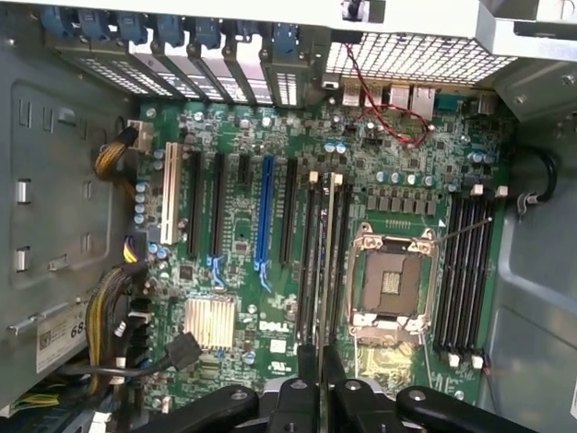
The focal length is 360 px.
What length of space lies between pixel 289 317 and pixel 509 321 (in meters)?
0.184

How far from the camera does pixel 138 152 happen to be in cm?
31.7

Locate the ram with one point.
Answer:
(323, 272)

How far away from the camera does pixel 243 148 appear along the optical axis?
316 mm

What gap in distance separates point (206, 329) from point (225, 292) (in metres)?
0.036

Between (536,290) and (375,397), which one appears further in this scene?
(536,290)

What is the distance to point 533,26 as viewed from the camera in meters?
0.173

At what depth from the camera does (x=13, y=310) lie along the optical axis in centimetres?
19.9

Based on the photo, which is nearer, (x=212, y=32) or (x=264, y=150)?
(x=212, y=32)

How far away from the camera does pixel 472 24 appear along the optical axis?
15.8 cm

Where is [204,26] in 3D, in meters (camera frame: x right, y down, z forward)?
(-0.043, -0.098, 0.186)

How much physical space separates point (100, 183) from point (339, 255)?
0.202 metres

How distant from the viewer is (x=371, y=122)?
0.981 feet

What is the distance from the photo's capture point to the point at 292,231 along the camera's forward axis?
31.7 cm

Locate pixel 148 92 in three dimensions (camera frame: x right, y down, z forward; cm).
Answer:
(-11.4, -10.1, 29.5)

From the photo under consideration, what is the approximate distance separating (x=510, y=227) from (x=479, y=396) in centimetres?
15.6

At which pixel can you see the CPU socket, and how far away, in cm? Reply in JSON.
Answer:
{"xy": [390, 285], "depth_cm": 32.1}

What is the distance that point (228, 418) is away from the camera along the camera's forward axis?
3.35 inches

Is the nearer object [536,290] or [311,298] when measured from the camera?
[536,290]
